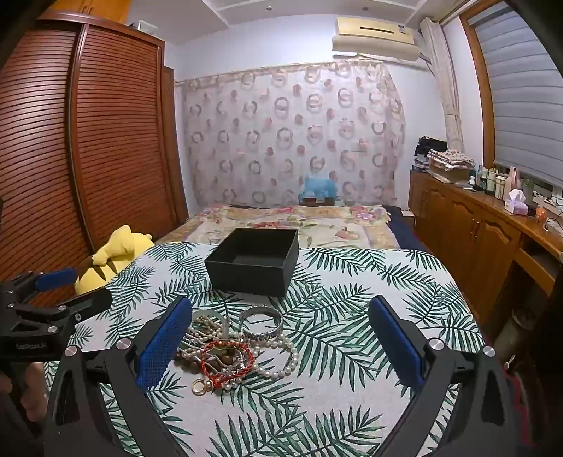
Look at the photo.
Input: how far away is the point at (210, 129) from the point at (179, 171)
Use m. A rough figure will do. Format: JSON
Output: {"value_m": 0.6}
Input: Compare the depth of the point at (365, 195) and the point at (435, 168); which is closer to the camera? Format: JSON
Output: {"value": "point at (435, 168)"}
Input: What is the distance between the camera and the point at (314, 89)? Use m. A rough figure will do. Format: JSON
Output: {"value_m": 1.8}
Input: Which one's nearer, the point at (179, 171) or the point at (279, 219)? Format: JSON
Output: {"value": "point at (279, 219)"}
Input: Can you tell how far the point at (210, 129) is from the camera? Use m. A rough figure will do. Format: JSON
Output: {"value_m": 2.1}
